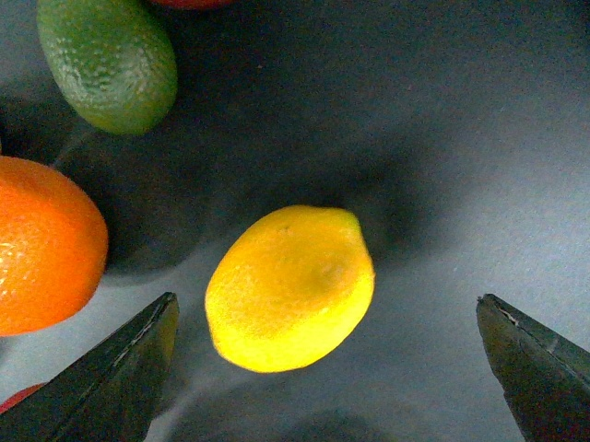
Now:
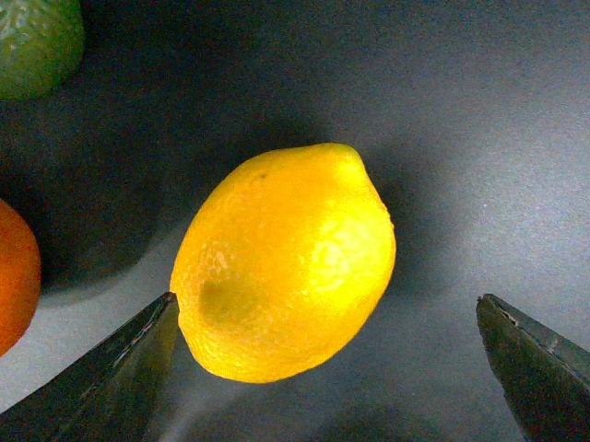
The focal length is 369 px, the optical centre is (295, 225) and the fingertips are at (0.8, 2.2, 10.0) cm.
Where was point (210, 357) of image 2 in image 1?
[226, 346]
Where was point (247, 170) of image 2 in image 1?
[277, 220]
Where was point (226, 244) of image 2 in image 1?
[253, 270]
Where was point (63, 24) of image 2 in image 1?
[165, 91]
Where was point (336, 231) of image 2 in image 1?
[330, 274]
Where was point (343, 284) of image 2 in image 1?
[328, 311]
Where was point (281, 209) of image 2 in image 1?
[295, 253]
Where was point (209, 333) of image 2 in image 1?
[229, 330]
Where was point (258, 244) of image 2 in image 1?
[275, 274]
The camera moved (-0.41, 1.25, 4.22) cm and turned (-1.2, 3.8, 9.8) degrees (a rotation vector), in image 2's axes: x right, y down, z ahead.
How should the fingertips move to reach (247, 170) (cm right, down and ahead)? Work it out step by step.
Same point in image 1: (277, 220)
Lens distortion: small
With the camera's turn undone = (277, 220) rotated by (1.2, -3.8, -9.8) degrees = (251, 218)
Parallax in y = 218 - 170 = 48 px
Pixels from centre = 218 - 225 = -7 px
Depth = (focal length * move down - pixels from centre * move ahead) / parallax = (369 * 1.25 - (-7) * 4.22) / 48 = (461.25 - (-29.54)) / 48 = 490.79 / 48 = 10.2 cm
Right of the camera = (x - centre x) * depth / focal length = (247 - 295) * 10.2 / 369 = -1.3 cm
Down from the camera = (y - centre y) * depth / focal length = (170 - 225) * 10.2 / 369 = -1.5 cm
From the fingertips = (right, down, depth) - fingertips = (-1.3, -1.5, 10.2) - (0.8, 2.2, 10.0) = (-2.1, -3.7, 0.2) cm
If I closed now, would that point be between the fingertips? no
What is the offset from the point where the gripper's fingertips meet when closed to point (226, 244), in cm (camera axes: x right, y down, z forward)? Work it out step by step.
Same point in image 1: (253, 270)
Lens distortion: small
With the camera's turn undone = (253, 270) rotated by (1.2, -3.8, -9.8) degrees = (236, 271)
Parallax in y = 271 - 244 = 27 px
Pixels from centre = 271 - 225 = 46 px
Depth = (focal length * move down - pixels from centre * move ahead) / parallax = (369 * 1.25 - 46 * 4.22) / 27 = (461.25 - 194.12) / 27 = 267.13 / 27 = 9.9 cm
Right of the camera = (x - centre x) * depth / focal length = (226 - 295) * 9.9 / 369 = -1.9 cm
Down from the camera = (y - centre y) * depth / focal length = (244 - 225) * 9.9 / 369 = 0.5 cm
From the fingertips = (right, down, depth) - fingertips = (-1.9, 0.5, 9.9) - (0.8, 2.2, 10.0) = (-2.7, -1.7, -0.1) cm
If I closed now, would that point be between the fingertips? maybe
